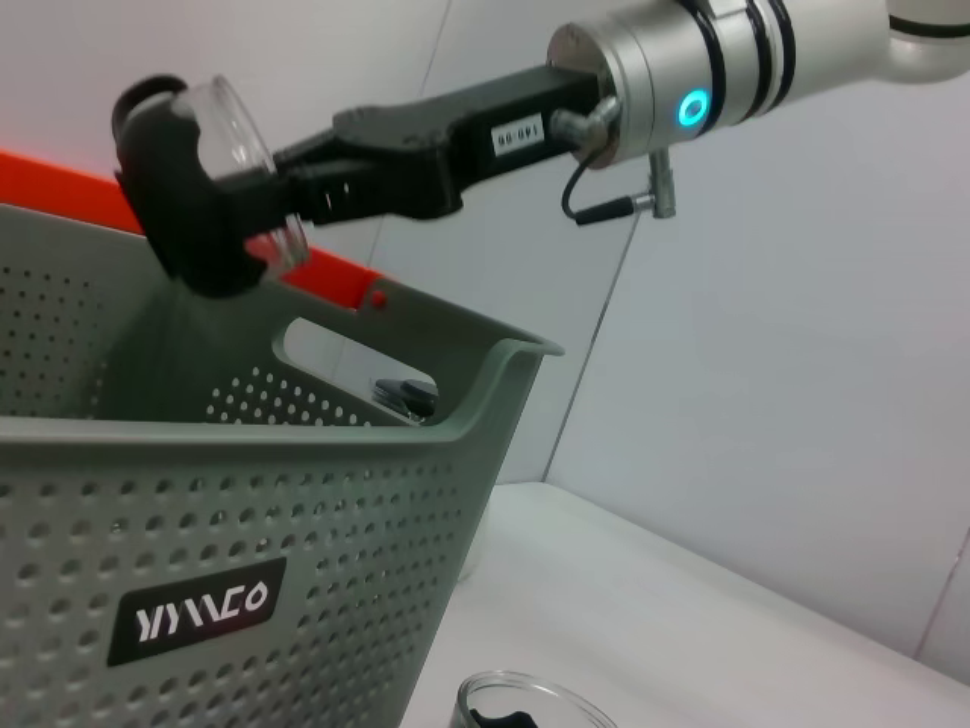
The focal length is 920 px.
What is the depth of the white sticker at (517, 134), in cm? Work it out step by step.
Real size ≈ 2.2 cm
Edges: (493, 143), (542, 127)
Size in pixels = √((542 - 493)² + (143 - 127)²) = 52 px
Depth = focal length × real size / size in pixels = 920 × 2.2 / 52 = 38.9 cm
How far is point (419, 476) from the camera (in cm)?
33.2
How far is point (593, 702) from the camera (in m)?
0.534
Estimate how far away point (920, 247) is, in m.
0.840
